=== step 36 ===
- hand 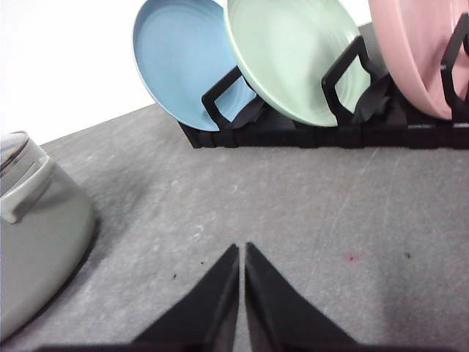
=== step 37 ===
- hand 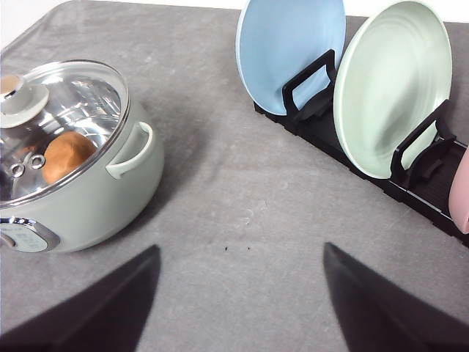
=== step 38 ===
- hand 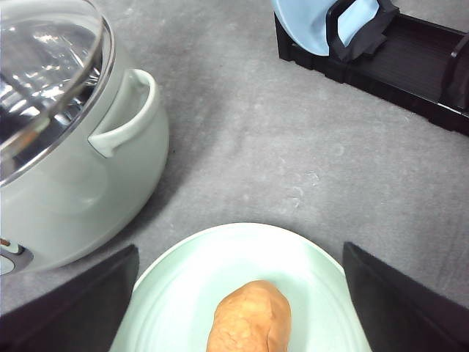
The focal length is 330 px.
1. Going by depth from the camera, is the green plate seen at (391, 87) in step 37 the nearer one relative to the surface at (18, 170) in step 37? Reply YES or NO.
YES
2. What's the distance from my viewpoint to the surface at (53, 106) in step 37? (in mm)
497 mm
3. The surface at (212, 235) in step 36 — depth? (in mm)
331 mm
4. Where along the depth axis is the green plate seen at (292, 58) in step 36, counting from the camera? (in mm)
378 mm
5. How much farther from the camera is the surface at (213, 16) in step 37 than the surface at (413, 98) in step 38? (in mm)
429 mm
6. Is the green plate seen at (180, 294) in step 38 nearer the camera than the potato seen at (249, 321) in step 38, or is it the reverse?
the potato
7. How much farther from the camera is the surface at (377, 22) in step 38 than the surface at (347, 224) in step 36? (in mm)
121 mm
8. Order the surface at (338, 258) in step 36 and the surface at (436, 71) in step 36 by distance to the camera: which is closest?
the surface at (338, 258) in step 36
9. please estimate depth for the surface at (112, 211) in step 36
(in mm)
463 mm
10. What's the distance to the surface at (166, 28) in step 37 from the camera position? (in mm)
762 mm
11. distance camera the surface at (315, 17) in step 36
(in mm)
410 mm
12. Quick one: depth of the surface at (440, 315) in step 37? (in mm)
77 mm
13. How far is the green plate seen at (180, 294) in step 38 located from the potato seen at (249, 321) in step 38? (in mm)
91 mm
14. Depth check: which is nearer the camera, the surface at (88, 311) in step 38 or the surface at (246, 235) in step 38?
the surface at (88, 311) in step 38
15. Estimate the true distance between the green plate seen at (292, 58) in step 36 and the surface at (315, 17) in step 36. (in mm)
77 mm
